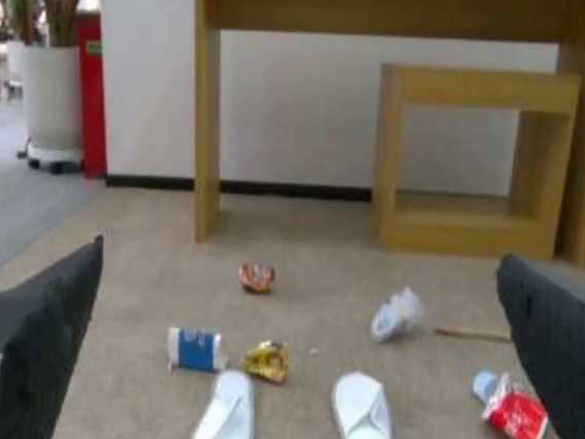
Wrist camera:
i need the depth for the slippers at (223, 422)
Give it in feet. Round it. Approximately 3 feet.
Is the spot at pixel (283, 196) less than 3 feet from the camera? no
Quick sanity check: the spot at pixel (382, 207) more than 4 feet out from the camera? yes
closer one? the spot at pixel (373, 108) / the spot at pixel (449, 212) Going with the spot at pixel (449, 212).
Of the spot at pixel (38, 1) and the spot at pixel (181, 200), is the latter farther from the camera? no
From the camera, how far is the spot at pixel (458, 216), in feet? Round it. Somewhere near 6 feet.
Please estimate how far the spot at pixel (458, 216) lies from the slippers at (223, 422). Give it in feet. Round it. Looks like 4 feet.
